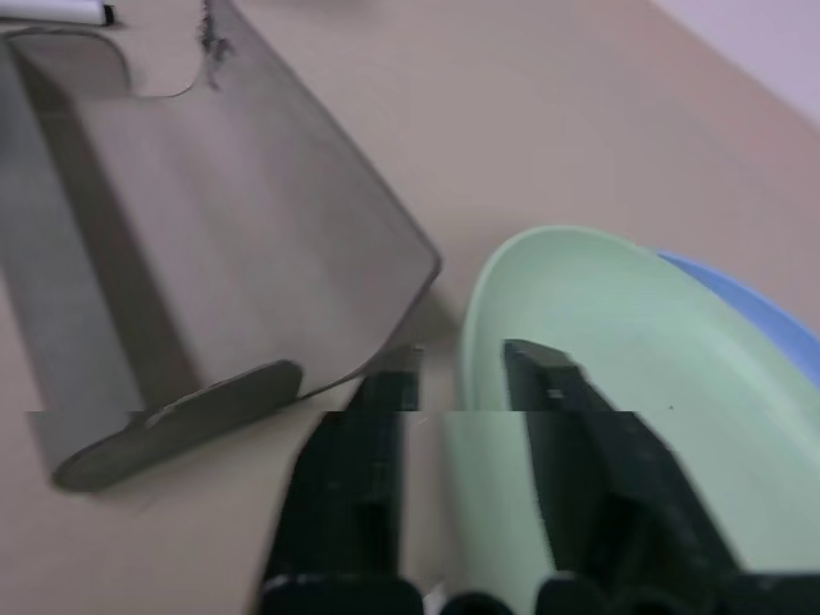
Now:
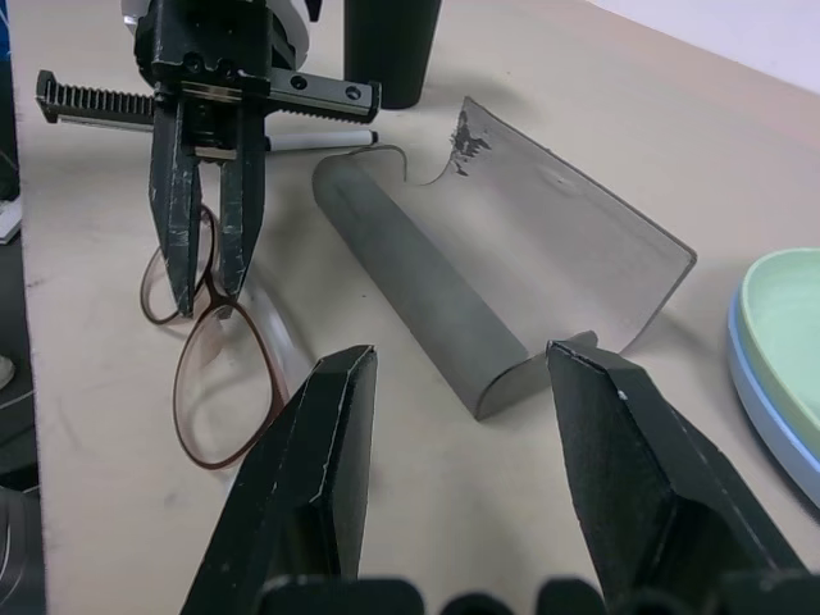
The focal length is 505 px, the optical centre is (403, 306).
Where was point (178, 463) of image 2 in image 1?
out of view
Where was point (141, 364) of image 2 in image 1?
out of view
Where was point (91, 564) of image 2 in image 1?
out of view
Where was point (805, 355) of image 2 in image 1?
hidden
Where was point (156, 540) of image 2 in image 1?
out of view
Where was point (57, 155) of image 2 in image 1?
out of view
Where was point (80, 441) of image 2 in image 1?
out of view
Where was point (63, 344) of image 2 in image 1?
out of view
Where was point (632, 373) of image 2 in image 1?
on the gripper
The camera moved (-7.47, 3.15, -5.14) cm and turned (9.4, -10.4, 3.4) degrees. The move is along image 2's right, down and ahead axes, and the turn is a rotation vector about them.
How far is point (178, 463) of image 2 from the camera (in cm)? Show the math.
In image 1: out of view, so can't triangulate
Estimated depth ≈ 15.5 cm
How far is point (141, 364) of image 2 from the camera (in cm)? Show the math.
In image 1: out of view, so can't triangulate
Estimated depth ≈ 17.8 cm
